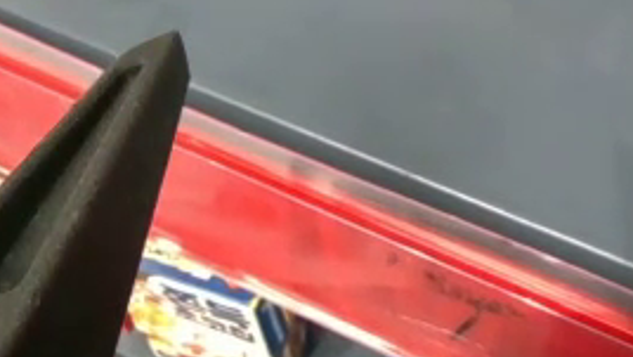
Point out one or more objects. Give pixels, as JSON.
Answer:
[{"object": "grey shelf board", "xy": [579, 15]}]

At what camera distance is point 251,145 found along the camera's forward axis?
0.677 feet

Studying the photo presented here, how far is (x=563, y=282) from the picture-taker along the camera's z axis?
7.33 inches

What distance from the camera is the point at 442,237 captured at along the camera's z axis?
19.3 centimetres

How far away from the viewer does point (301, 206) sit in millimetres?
210

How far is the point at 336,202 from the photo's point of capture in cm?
20.3
